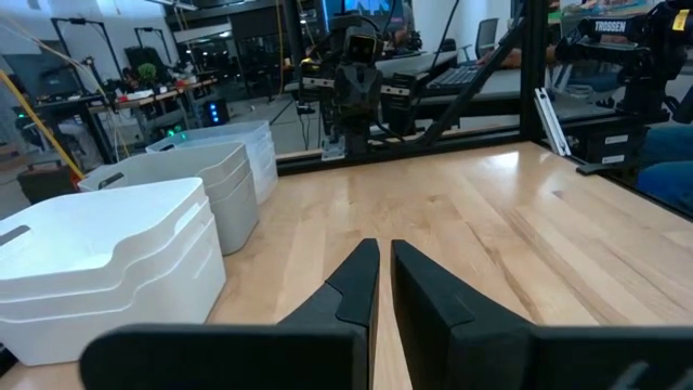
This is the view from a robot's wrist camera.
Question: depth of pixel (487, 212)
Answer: Approx. 48.4 cm.

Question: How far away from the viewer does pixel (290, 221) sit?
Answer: Approx. 55.6 cm.

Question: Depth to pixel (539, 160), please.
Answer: Approx. 63.0 cm.

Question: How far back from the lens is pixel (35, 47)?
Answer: Approx. 341.0 cm.

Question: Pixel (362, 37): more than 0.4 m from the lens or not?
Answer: Yep.

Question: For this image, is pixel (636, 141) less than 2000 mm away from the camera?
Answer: Yep.

